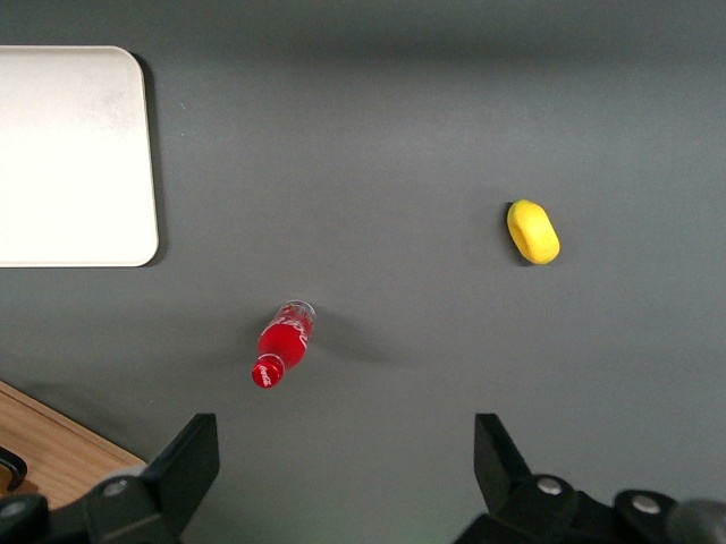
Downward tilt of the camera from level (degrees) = 79
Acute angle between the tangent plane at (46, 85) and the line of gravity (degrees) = 89
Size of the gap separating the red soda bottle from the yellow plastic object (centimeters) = 27.1
